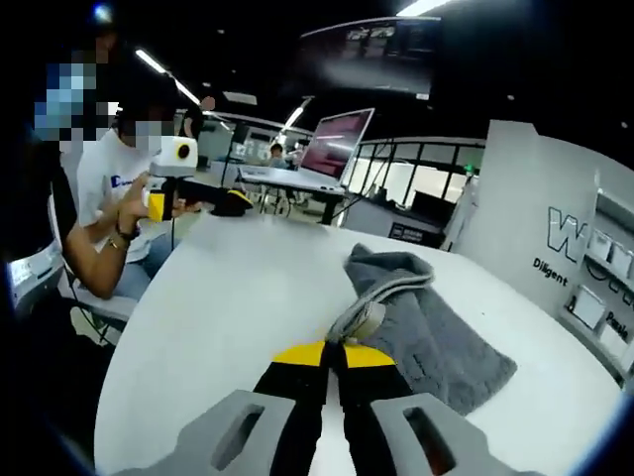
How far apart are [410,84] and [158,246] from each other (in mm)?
985

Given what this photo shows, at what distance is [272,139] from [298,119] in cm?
134.7

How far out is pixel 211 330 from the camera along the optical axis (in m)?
0.169

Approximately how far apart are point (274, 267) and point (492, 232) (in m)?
2.728

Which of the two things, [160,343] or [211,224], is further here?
[211,224]

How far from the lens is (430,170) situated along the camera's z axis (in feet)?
12.665

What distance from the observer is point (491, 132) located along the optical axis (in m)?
1.909

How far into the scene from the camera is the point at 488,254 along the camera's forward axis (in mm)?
2064

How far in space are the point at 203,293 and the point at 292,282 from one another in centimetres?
13.2

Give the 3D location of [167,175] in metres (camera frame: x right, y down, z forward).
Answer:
(-0.250, -0.113, 0.240)

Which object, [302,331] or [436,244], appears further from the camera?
[436,244]

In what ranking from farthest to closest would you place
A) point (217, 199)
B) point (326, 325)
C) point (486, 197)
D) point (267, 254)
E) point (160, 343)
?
point (486, 197)
point (267, 254)
point (217, 199)
point (326, 325)
point (160, 343)

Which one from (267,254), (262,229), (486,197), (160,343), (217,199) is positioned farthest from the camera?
(486,197)

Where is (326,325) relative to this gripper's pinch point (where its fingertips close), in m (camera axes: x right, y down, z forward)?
(-0.014, 0.036, 0.107)

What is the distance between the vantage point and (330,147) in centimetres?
60.6

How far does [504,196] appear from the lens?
1867 mm

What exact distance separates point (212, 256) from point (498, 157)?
3.132m

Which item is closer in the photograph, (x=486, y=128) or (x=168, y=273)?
(x=168, y=273)

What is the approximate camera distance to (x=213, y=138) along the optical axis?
5.258 meters

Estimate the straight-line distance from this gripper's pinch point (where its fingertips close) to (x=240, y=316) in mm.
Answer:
132

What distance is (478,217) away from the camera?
2.186m

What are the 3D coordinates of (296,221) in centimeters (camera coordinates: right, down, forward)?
(-9.8, -8.0, 64.1)

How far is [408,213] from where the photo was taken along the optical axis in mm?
2581

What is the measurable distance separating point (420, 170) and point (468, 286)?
435.7cm

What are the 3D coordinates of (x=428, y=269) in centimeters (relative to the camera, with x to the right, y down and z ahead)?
(16.8, 3.7, 32.4)

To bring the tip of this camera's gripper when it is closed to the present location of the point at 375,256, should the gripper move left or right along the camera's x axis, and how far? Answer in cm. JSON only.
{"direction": "right", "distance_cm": 7.4}

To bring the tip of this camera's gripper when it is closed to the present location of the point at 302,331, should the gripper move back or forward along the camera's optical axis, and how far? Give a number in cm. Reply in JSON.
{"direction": "forward", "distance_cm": 8.6}
